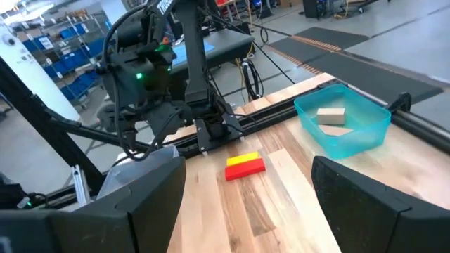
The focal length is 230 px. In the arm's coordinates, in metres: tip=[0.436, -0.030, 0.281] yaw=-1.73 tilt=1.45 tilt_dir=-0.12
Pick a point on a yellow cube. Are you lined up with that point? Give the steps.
Yellow cube: pixel (240, 159)
Spot straight below the gripper: below the picture
Error right in the picture ≈ -0.068 m
Error up in the picture ≈ 0.358 m
Picture right, in the arm's axes = (cos(yaw), sin(yaw)) = (cos(-1.73), sin(-1.73)) = (-0.159, -0.987)
Picture up, in the arm's axes = (-sin(yaw), cos(yaw)) = (0.987, -0.159)
Move = error right × picture right + error up × picture up = -0.068 × (-0.159, -0.987) + 0.358 × (0.987, -0.159) = (0.364, 0.010) m
New position = tip + move = (0.436, -0.030) + (0.364, 0.010) = (0.800, -0.020) m
Distance to move = √(0.364² + 0.010²) = 0.364 m
Lined up (within 0.02 m)? 0.364 ≥ 0.02, so no
